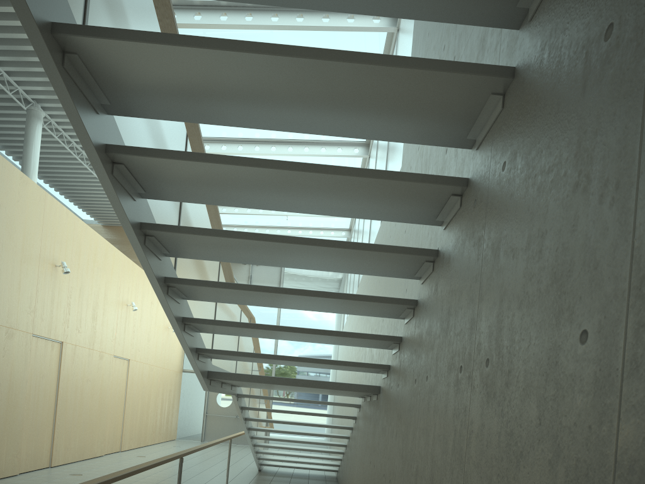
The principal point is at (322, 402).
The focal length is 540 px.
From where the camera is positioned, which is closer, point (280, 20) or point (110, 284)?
point (280, 20)

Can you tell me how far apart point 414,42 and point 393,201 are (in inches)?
115

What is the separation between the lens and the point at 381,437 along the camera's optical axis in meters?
4.31

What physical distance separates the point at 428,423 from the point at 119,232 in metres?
13.0

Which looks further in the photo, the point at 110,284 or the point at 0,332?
the point at 110,284

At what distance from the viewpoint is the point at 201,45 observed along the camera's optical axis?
1.74 m

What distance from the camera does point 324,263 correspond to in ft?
9.88

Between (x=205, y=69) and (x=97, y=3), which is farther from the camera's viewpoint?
(x=97, y=3)

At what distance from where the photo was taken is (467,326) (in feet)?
6.74

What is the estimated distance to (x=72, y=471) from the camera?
27.7 ft

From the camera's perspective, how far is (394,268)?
118 inches

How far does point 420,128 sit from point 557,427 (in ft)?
4.74

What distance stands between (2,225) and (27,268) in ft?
2.50

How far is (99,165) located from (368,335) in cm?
199

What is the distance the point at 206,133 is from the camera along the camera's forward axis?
9.45 meters

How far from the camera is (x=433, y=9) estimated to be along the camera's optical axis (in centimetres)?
169

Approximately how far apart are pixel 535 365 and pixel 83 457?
982cm

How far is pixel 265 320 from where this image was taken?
1650 cm

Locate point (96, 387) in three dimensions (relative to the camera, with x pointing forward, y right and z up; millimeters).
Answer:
(10084, -4267, 271)

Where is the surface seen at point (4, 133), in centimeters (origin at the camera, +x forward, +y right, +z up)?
(864, -514, 433)

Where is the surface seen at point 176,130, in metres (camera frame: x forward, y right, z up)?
(3.23, -0.88, 1.64)

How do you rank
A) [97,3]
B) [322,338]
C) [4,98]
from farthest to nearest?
[4,98]
[322,338]
[97,3]

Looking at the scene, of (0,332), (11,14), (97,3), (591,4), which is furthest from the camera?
(0,332)
